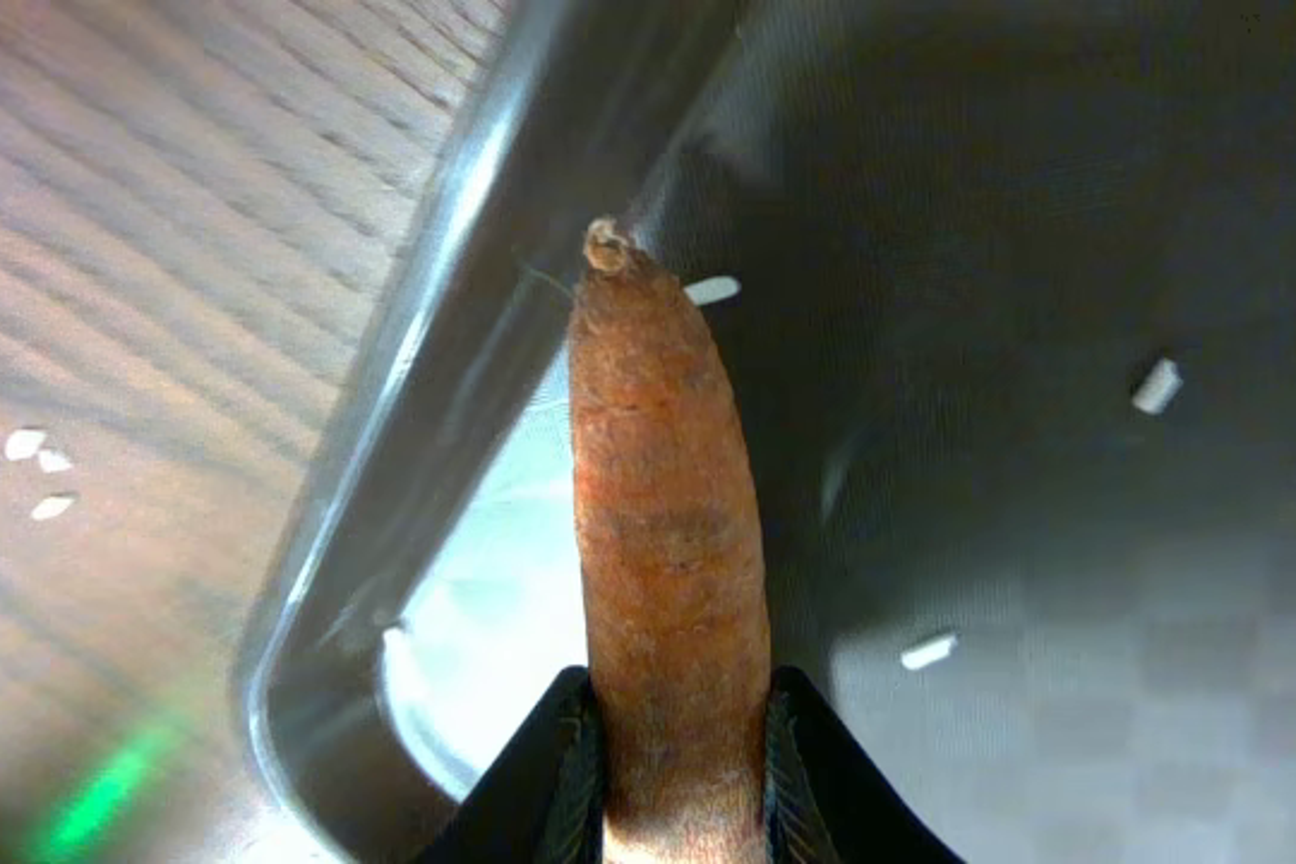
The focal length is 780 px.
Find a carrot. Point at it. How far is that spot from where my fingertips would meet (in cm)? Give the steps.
Where the fingertips would meet: at (662, 709), depth ≈ 9.5 cm
Carrot: at (668, 524), depth ≈ 7.6 cm
Ahead = object depth - fingertip depth = 7.6 - 9.5 = -1.9 cm
Right of the fingertips ≈ 0.1 cm
Down from the fingertips ≈ -2.5 cm
Total distance = √(ahead² + right² + down²) = √((-1.9)² + 0.1² + (-2.5)²) = 3.1 cm
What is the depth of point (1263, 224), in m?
0.066
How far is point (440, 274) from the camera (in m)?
0.087
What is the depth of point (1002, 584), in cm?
9.1
